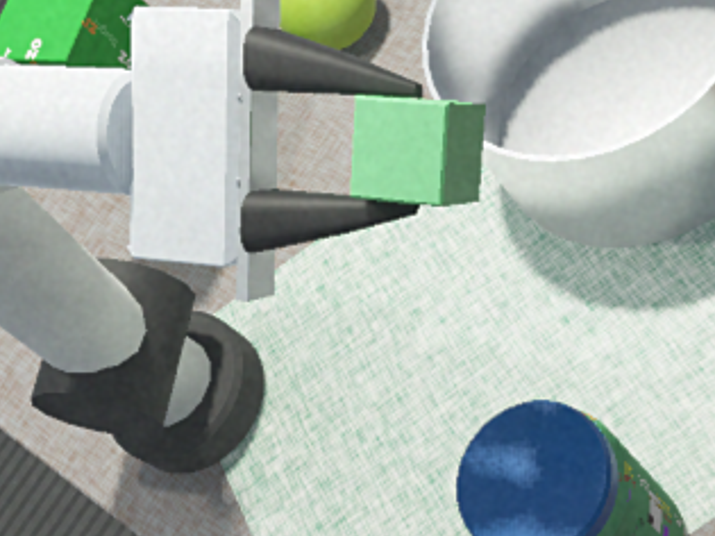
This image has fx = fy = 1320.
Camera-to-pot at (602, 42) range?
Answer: 86.7cm
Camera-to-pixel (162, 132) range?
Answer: 55.8cm
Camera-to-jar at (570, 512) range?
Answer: 59.3cm
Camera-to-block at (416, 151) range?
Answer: 49.8cm
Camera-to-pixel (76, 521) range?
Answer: 196.8cm
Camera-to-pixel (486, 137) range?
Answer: 84.9cm
